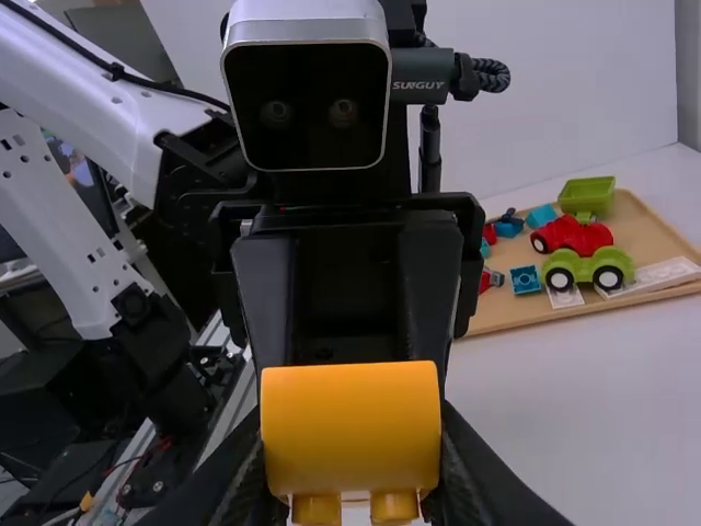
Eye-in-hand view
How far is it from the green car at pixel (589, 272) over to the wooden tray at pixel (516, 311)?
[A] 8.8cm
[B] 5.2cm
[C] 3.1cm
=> [A] 8.8cm
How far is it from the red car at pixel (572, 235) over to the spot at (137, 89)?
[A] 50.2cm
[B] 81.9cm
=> [A] 50.2cm
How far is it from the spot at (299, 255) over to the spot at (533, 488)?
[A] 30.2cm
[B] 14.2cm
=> [A] 30.2cm
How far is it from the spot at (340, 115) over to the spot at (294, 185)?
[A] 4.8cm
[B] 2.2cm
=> [A] 4.8cm
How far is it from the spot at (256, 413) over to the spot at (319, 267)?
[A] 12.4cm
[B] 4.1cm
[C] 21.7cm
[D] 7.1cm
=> [D] 7.1cm
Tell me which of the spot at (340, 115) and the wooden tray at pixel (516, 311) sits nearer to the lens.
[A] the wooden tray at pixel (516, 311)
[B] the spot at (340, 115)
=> [B] the spot at (340, 115)
